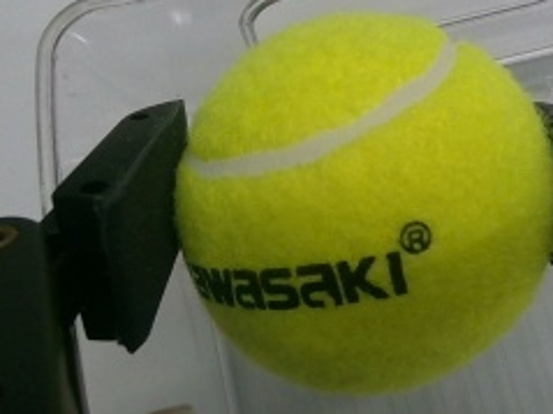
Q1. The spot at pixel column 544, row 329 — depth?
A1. 13.9 cm.

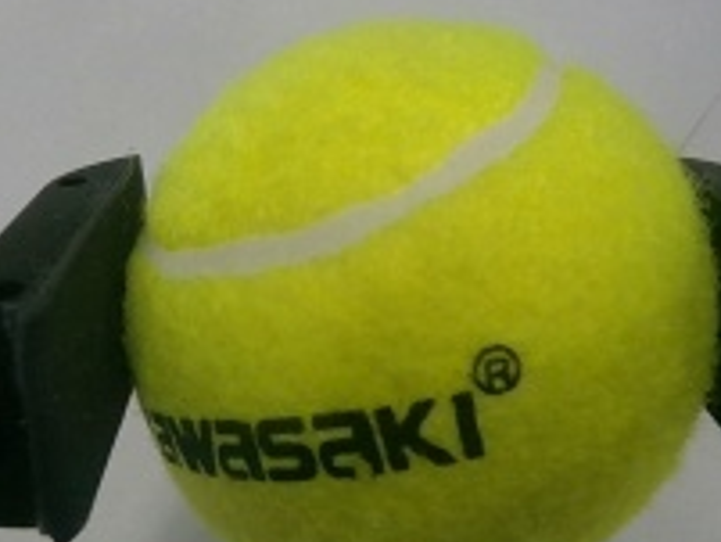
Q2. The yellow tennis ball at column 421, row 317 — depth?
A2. 6.3 cm.

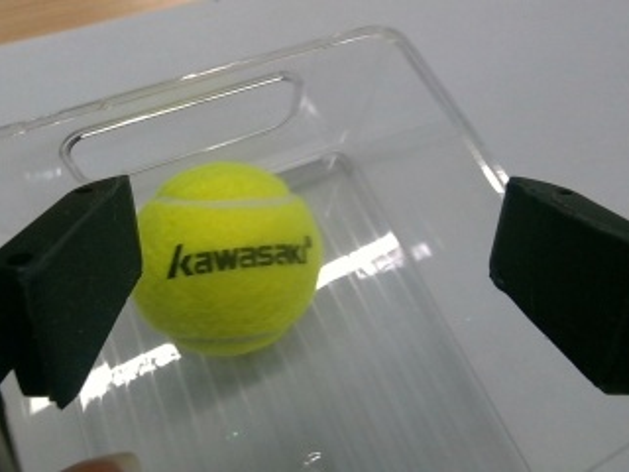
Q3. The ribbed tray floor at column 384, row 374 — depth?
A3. 17.6 cm.

